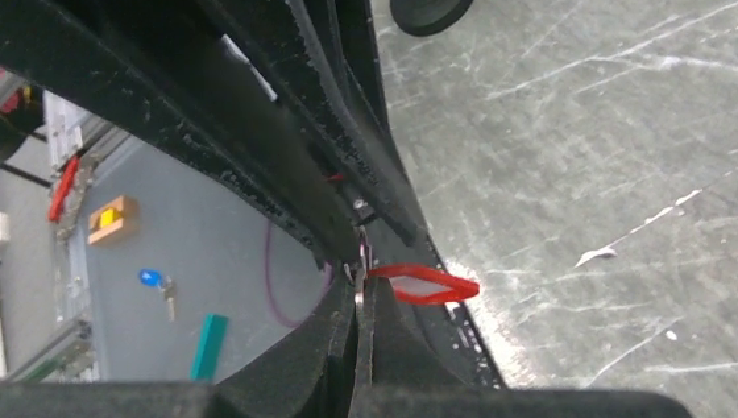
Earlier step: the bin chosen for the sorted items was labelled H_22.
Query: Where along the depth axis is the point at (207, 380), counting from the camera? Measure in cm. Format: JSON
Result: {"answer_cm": 66}
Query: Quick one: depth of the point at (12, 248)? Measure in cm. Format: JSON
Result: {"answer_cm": 263}
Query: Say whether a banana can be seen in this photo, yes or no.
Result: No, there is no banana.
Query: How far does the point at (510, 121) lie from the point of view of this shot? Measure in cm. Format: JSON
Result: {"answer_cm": 56}
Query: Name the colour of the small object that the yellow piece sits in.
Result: Orange
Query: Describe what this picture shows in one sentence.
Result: A close view past dark gripper parts shows a red-edged loop near the gripper tips, a grey surface with a few small colourful items on the left, and a scuffed grey surface with white marks on the right.
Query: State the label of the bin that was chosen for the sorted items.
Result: The chosen bin was labelled H_22.
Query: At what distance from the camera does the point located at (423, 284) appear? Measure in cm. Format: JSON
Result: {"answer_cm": 16}
